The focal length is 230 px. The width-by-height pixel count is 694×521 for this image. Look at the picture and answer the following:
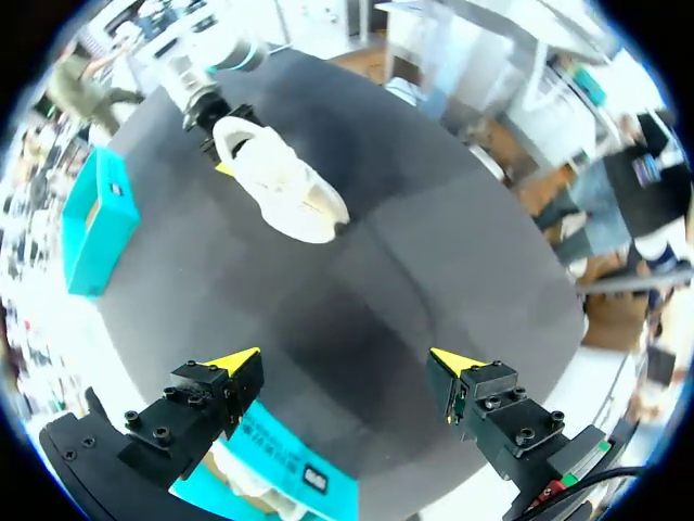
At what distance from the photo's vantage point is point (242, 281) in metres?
0.370

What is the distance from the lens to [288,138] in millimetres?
403

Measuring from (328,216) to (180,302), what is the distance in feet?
1.106

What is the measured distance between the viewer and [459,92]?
50.8 cm

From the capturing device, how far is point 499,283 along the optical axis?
35.9cm

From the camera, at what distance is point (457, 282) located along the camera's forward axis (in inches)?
14.24

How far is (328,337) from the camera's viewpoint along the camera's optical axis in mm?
356

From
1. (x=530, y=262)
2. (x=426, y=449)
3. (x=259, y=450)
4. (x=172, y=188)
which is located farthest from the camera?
(x=172, y=188)

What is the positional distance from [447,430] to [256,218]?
0.539m

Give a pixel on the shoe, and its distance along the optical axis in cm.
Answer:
(284, 179), 30.6 cm

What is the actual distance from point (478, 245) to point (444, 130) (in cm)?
25.8

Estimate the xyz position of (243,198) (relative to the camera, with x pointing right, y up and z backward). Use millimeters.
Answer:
(-192, 127, -389)

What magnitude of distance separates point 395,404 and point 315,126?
1.800 feet

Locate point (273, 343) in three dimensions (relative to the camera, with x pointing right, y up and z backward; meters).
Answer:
(-0.120, -0.130, -0.356)

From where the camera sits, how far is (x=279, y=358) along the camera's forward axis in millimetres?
352

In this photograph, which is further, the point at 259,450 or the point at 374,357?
the point at 374,357

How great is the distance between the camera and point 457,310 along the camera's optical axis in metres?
0.356
